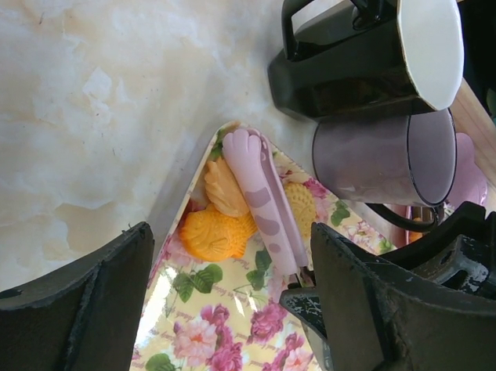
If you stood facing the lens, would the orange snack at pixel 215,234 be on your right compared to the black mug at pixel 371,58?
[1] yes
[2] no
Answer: 1
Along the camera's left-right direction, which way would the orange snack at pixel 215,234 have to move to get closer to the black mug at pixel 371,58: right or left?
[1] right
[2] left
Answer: 1
